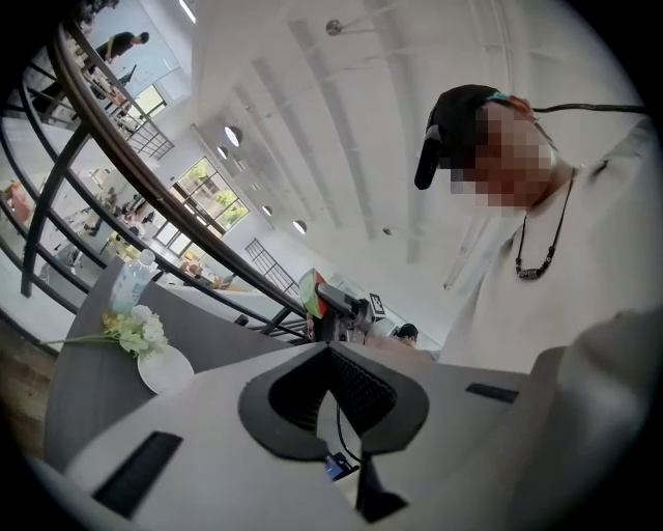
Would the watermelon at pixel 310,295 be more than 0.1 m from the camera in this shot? yes
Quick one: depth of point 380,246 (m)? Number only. 4.68
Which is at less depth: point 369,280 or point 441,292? point 441,292
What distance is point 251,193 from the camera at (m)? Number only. 5.82
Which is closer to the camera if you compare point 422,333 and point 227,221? point 422,333
